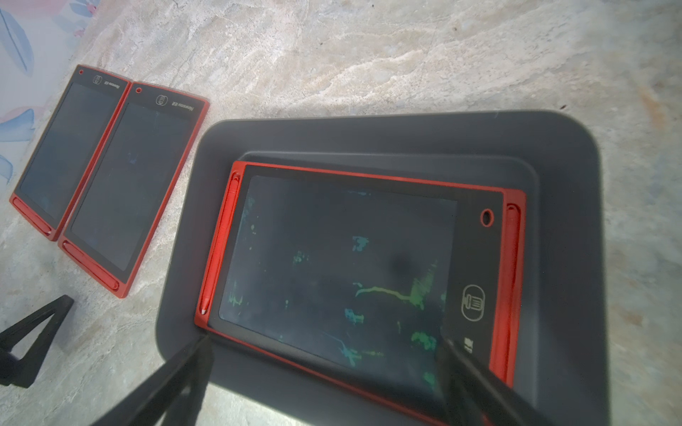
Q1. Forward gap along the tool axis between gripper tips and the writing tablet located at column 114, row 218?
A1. Estimated 0.195 m.

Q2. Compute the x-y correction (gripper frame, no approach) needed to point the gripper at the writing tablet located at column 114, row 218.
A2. The gripper should go 0.261 m to the left and 0.049 m down.

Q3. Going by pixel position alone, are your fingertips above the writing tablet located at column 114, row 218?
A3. No.

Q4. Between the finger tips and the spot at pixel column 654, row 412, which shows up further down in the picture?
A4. The spot at pixel column 654, row 412 is further down in the picture.

